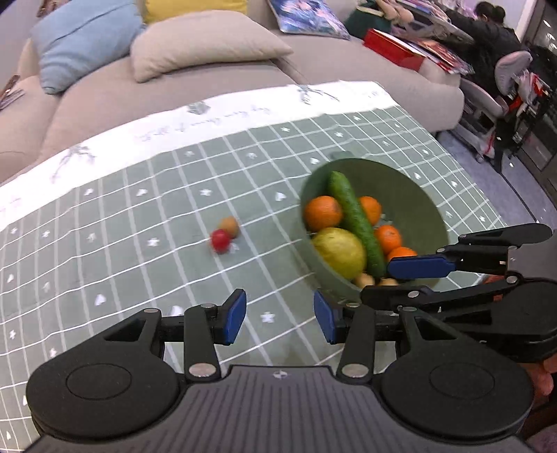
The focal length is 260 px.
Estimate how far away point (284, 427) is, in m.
0.04
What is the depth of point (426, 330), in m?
0.08
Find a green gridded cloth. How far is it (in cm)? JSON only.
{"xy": [109, 241], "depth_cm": 30.6}
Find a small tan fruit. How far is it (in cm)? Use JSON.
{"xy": [229, 224], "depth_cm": 32.3}
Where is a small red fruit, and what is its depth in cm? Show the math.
Position in the image: (221, 239)
Edges: (220, 229), (220, 253)
Apparent span = 253 - 229 = 24 px
Real span ≈ 2.9 cm
Depth = focal length × real span / apparent span = 260 × 2.9 / 24 = 31.4 cm
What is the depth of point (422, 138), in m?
0.53
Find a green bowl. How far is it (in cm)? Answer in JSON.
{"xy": [405, 202], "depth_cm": 34.1}
